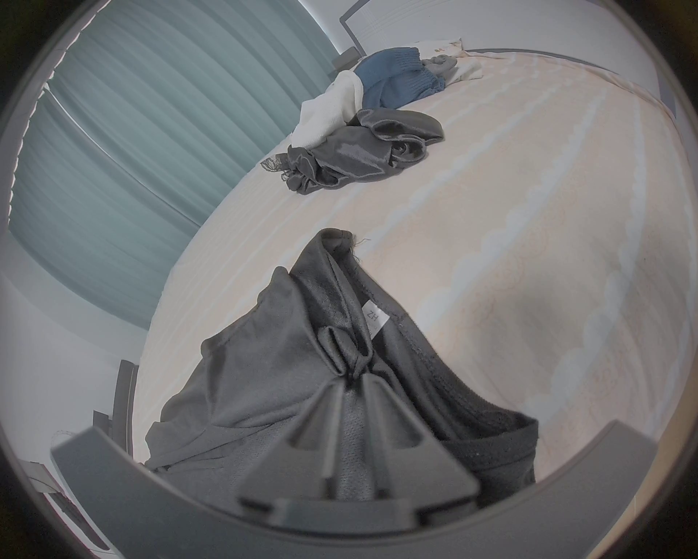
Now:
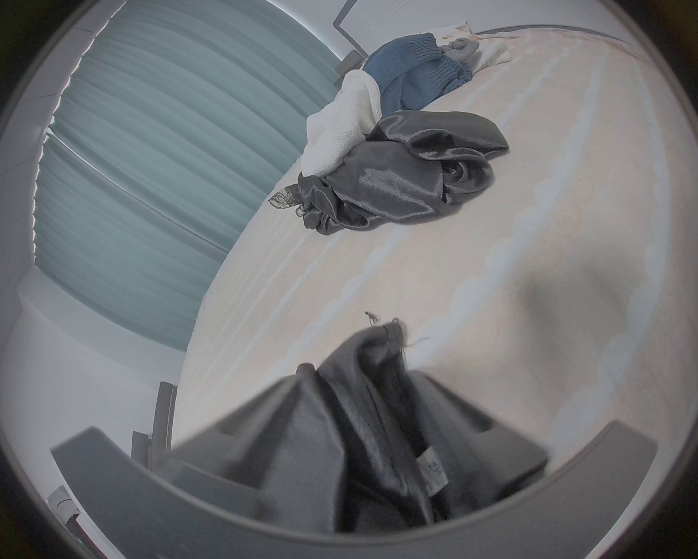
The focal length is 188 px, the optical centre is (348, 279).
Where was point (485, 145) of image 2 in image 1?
[426, 133]
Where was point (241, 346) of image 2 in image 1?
[217, 290]
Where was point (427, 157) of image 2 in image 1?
[384, 138]
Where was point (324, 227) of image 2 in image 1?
[303, 188]
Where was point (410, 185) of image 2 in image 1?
[369, 153]
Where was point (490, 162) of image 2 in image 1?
[429, 145]
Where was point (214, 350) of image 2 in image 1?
[186, 306]
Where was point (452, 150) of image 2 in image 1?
[402, 135]
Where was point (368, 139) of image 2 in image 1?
[347, 124]
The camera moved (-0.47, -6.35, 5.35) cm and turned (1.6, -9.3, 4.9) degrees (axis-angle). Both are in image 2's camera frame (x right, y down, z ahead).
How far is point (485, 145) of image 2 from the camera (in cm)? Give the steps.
Same point in image 1: (426, 133)
Lens distortion: too large to triangulate
Estimated depth ≈ 10.2 cm
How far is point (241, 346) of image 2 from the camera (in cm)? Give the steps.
Same point in image 1: (217, 290)
Lens distortion: too large to triangulate
Estimated depth ≈ 27.2 cm
